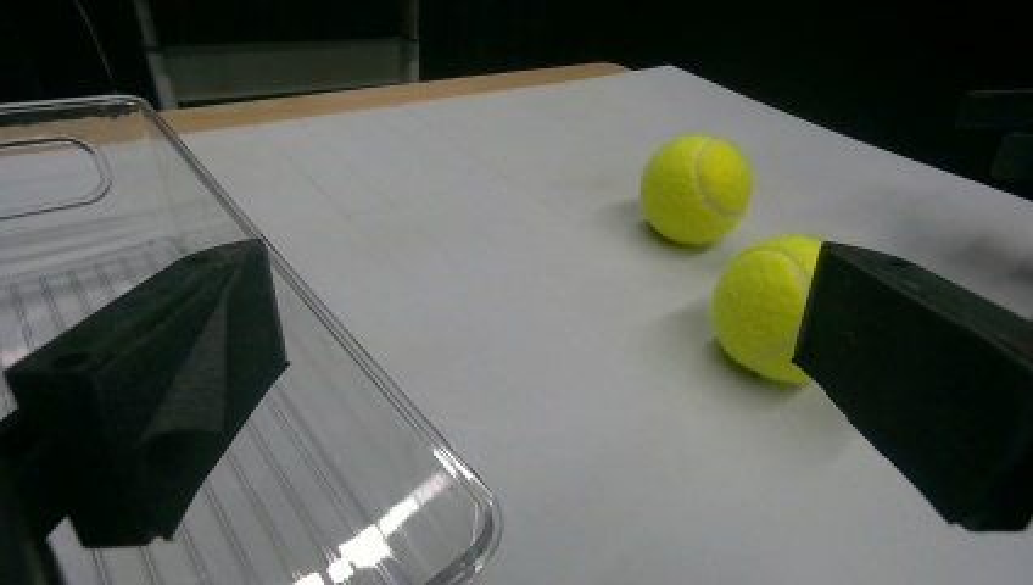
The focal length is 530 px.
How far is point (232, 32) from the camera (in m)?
1.40
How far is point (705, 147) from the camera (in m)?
0.31
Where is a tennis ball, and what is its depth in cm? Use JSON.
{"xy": [698, 176], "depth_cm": 30.0}
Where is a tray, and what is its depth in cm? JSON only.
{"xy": [342, 500], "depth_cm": 17.6}
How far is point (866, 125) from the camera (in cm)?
70.0
